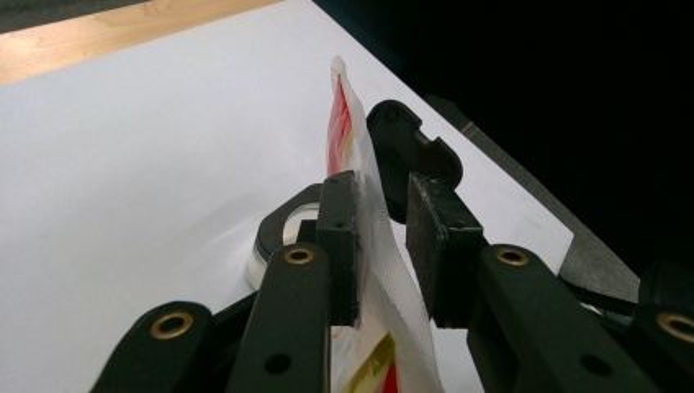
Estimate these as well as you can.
pixel (x=115, y=236) depth (from camera): 27.3 cm
distance pixel (x=580, y=234) to pixel (x=115, y=236): 164.8 cm
d(pixel (x=344, y=215), pixel (x=167, y=28)): 44.7 cm
true distance pixel (x=64, y=154) to pixel (x=92, y=118): 4.2 cm
distance camera to pixel (x=167, y=28): 42.0 cm
estimated depth of pixel (x=64, y=154): 28.9 cm
